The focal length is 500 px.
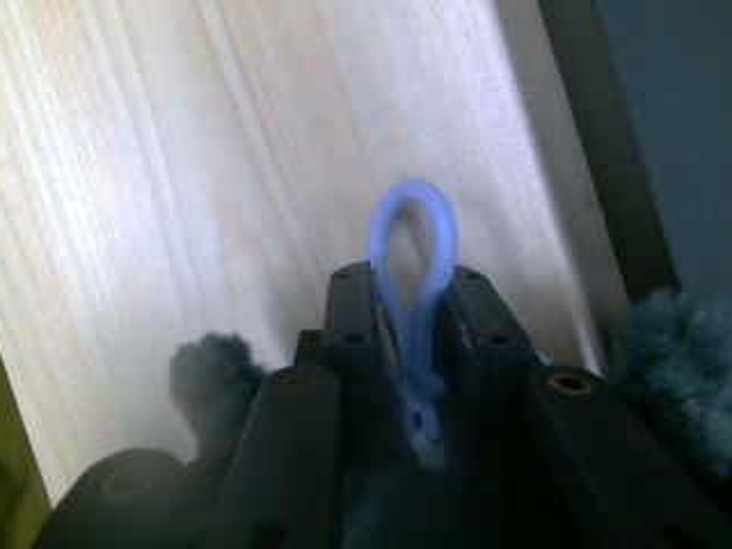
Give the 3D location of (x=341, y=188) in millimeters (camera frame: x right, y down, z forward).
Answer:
(-5, -19, 111)

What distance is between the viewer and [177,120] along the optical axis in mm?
116

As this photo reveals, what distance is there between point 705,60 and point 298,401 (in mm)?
101

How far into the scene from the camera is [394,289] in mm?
92

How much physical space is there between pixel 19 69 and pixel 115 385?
82 millimetres

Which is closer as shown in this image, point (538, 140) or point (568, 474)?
point (568, 474)

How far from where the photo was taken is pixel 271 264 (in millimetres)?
115

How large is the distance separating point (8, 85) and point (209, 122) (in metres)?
0.055

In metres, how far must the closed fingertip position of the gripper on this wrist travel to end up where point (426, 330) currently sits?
0.025

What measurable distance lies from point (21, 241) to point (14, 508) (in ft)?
0.411

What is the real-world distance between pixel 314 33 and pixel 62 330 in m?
0.096

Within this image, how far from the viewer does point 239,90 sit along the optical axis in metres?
0.113

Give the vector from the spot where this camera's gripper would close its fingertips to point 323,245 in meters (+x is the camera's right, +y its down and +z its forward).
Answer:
(-0.017, -0.013, 0.000)

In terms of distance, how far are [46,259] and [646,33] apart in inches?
5.75

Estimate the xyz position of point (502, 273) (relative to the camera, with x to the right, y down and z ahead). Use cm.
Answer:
(2.9, 0.0, 10.7)

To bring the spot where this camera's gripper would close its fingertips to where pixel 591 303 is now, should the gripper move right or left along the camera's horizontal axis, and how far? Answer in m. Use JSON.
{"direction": "right", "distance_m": 0.040}

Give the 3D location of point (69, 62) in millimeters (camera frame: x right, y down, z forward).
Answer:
(-72, -52, 119)

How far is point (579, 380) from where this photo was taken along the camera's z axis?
6.9 cm

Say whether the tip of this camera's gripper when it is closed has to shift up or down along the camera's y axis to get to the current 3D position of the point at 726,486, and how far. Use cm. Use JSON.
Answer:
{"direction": "down", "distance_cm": 1.8}

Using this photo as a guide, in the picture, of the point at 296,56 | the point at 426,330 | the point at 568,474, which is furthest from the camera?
the point at 296,56

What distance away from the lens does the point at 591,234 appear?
104mm

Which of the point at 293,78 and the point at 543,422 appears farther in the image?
the point at 293,78

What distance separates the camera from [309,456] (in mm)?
57

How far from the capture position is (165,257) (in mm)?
119

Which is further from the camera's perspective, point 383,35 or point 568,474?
point 383,35

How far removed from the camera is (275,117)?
11.2cm

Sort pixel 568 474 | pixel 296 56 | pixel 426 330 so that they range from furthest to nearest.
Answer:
pixel 296 56, pixel 426 330, pixel 568 474
